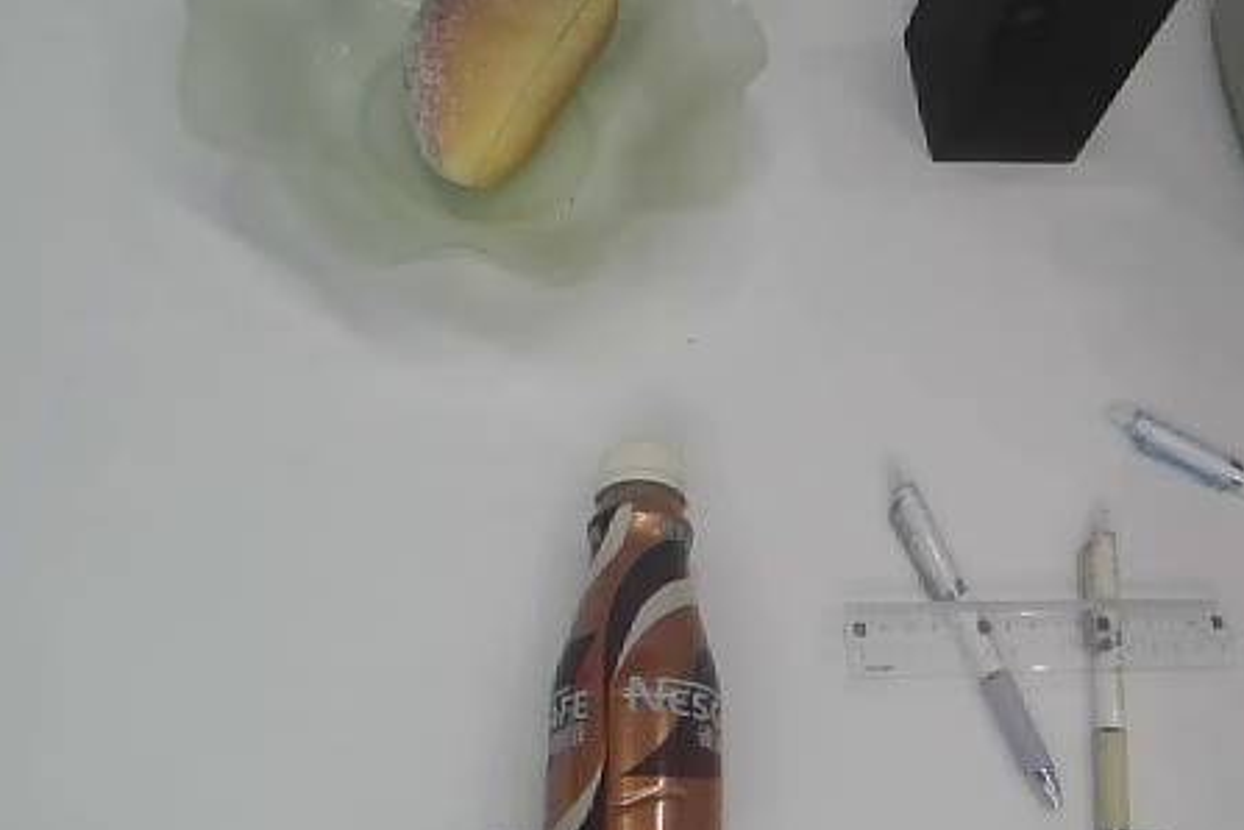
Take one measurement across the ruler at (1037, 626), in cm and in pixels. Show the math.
Actual size: about 2.8 cm
Edge pixels: (1037, 601), (1038, 671)
Apparent size = sqrt((1038 - 1037)^2 + (671 - 601)^2) = 70 px
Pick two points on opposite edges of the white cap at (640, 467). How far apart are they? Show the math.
Actual size: about 2.9 cm
Edge pixels: (599, 467), (683, 467)
Apparent size = 683 - 599 = 84 px
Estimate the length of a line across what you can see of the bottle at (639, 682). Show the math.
Actual size: about 5.2 cm
Edge pixels: (555, 682), (716, 682)
Apparent size = 716 - 555 = 161 px
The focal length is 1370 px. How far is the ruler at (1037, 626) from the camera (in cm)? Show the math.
Depth = focal length * actual size / apparent size = 1370 * 2.8 / 70 = 54.8 cm
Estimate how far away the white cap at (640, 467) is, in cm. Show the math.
Depth = focal length * actual size / apparent size = 1370 * 2.9 / 84 = 47.3 cm
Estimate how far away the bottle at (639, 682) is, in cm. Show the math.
Depth = focal length * actual size / apparent size = 1370 * 5.2 / 161 = 44.2 cm
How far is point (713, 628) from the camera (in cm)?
50.7
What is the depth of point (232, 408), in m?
0.496
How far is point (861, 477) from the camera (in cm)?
54.6
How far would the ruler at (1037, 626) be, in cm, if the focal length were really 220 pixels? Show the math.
Depth = focal length * actual size / apparent size = 220 * 2.8 / 70 = 8.8 cm
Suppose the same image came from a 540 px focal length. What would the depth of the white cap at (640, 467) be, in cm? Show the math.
Depth = focal length * actual size / apparent size = 540 * 2.9 / 84 = 18.6 cm
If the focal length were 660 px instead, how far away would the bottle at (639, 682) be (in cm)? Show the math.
Depth = focal length * actual size / apparent size = 660 * 5.2 / 161 = 21.3 cm
